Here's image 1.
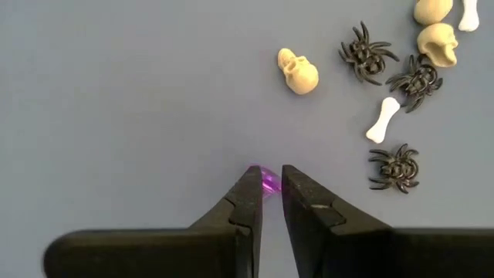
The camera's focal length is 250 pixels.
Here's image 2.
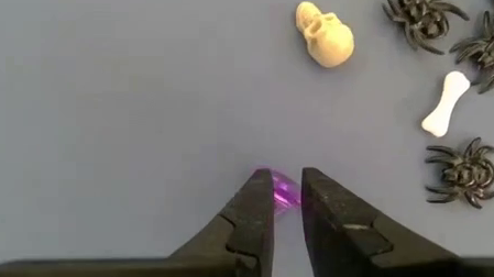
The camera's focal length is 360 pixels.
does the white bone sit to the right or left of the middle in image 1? Right
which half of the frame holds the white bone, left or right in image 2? Right
